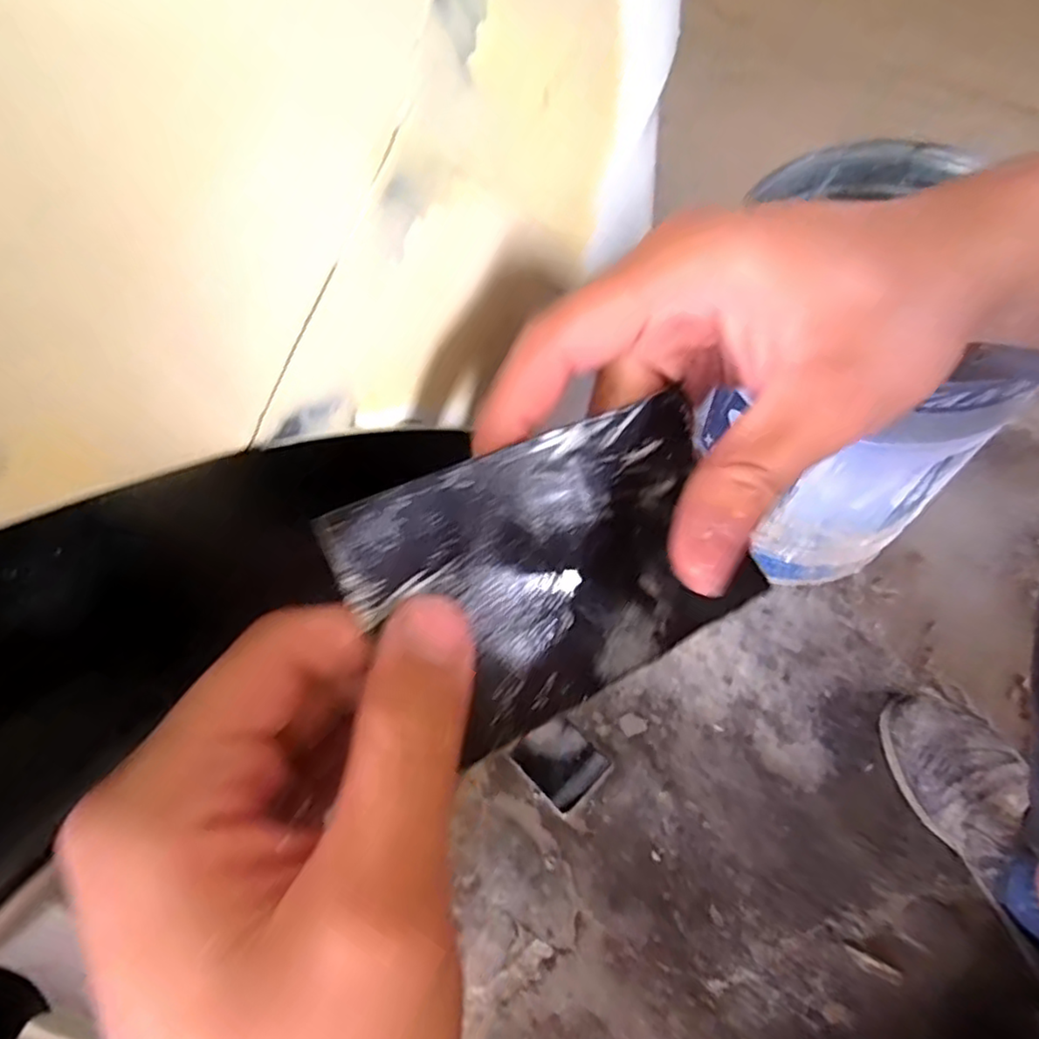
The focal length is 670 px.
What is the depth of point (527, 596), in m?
0.175
